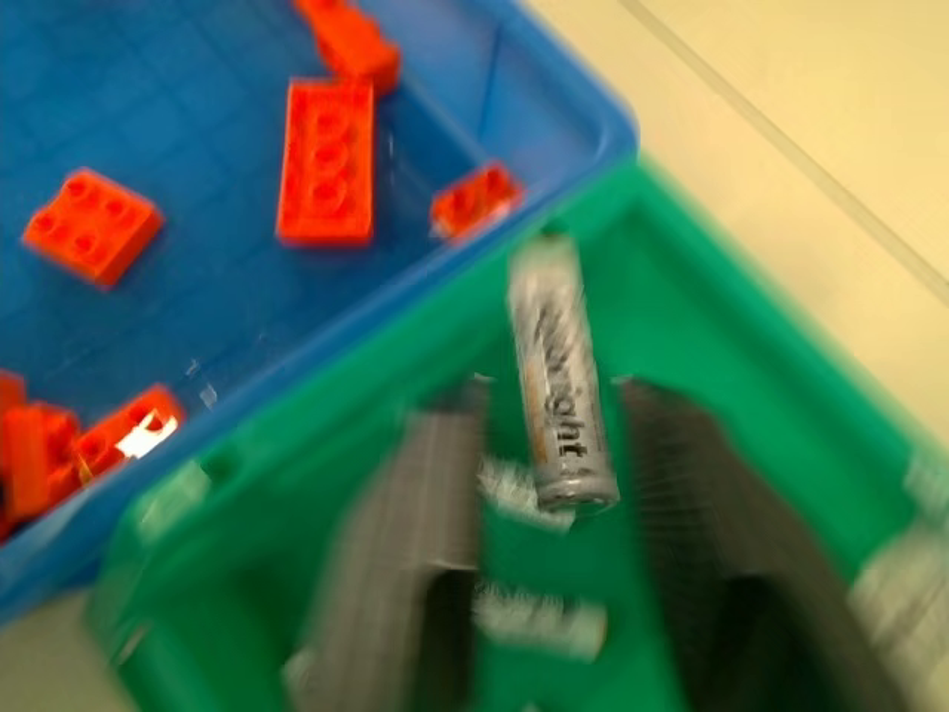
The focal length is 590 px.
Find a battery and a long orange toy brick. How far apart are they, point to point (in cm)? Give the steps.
Battery: pixel (574, 478), depth ≈ 10.2 cm
Long orange toy brick: pixel (97, 226), depth ≈ 19.9 cm
Difference in the image plane ≈ 16.0 cm
Depth difference = 19.9 − 10.2 = 9.7 cm
Distance = √(difference in the image plane² + depth difference²) = √(16.0² + 9.7²) = 18.7 cm
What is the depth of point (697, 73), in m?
0.267
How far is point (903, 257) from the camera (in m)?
0.244
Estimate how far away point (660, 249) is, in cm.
14.5
